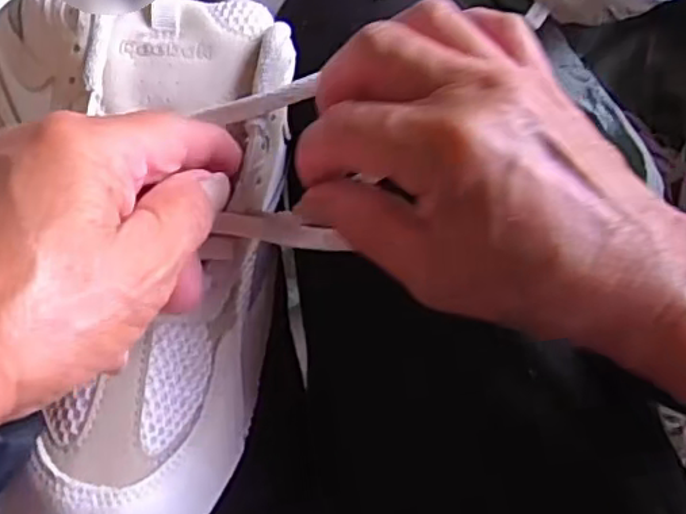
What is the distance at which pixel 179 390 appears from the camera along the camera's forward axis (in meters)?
0.266

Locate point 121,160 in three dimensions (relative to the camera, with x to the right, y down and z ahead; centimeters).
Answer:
(-6.3, -2.7, 21.0)

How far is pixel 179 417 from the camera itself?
0.265 m

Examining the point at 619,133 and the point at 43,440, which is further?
the point at 619,133

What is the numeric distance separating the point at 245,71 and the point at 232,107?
0.79 inches

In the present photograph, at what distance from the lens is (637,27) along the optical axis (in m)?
0.667

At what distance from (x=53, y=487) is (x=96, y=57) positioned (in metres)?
0.142

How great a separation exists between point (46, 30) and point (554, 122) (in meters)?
0.185

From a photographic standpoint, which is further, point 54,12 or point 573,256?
point 54,12

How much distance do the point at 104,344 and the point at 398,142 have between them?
0.320 feet

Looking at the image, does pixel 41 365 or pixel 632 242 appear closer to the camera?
pixel 41 365

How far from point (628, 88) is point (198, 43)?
502 millimetres

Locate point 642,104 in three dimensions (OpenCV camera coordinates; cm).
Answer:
(26.1, -13.5, 66.9)

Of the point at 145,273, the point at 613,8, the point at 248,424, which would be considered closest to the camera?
the point at 145,273

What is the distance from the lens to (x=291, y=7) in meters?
0.329

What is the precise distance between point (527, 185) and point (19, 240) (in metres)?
0.133

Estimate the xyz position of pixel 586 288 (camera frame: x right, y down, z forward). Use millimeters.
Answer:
(66, 8, 215)

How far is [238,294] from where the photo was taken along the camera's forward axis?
292 mm

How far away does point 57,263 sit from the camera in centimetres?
18.4

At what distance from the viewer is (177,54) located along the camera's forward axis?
277 mm

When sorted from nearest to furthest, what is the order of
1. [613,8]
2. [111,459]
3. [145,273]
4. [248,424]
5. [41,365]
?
1. [41,365]
2. [145,273]
3. [111,459]
4. [248,424]
5. [613,8]

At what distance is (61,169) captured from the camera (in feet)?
0.632

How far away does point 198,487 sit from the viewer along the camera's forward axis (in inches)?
10.79
